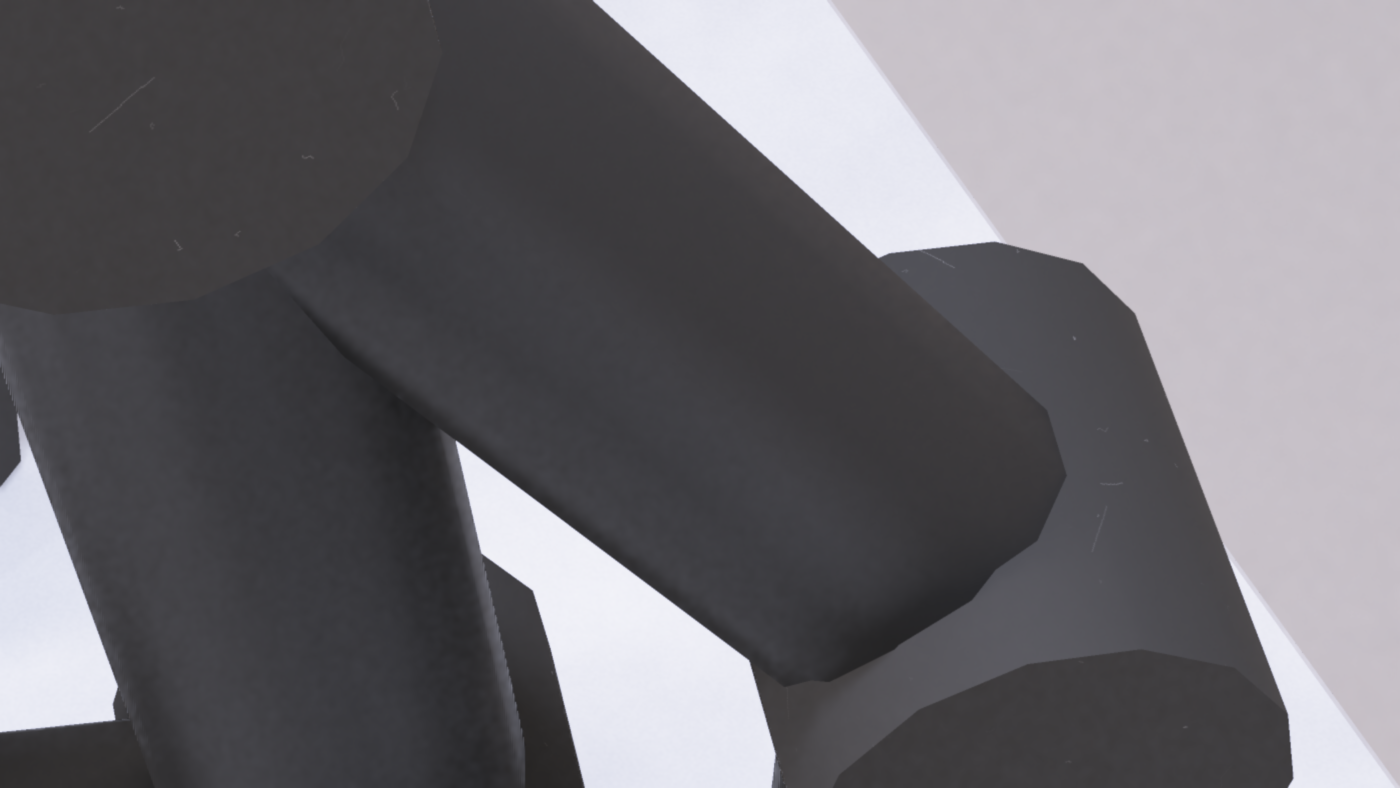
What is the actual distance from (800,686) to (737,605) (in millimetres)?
27

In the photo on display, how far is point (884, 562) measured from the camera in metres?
0.547

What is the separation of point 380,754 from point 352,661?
2.3cm

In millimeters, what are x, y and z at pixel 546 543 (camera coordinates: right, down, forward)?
(-27, 26, 772)

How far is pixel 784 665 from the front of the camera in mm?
567

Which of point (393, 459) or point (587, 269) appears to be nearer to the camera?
point (587, 269)

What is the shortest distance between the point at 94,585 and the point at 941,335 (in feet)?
0.366

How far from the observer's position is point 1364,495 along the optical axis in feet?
5.645

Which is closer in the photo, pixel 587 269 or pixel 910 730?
pixel 587 269

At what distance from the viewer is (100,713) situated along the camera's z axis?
29.17 inches

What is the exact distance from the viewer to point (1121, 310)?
0.611 m

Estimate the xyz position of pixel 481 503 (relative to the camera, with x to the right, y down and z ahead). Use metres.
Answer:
(-0.039, 0.019, 0.777)

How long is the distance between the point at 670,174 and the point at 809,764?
9.8 cm

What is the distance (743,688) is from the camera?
0.753 m

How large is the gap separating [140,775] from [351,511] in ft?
0.320

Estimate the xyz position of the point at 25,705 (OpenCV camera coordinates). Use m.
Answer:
(-0.114, 0.053, 0.741)

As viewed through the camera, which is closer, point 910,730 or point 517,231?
point 517,231

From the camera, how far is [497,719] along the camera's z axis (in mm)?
596

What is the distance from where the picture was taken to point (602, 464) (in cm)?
52.1

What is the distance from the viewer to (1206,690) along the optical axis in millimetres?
562

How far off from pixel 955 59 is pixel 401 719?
1.326 metres
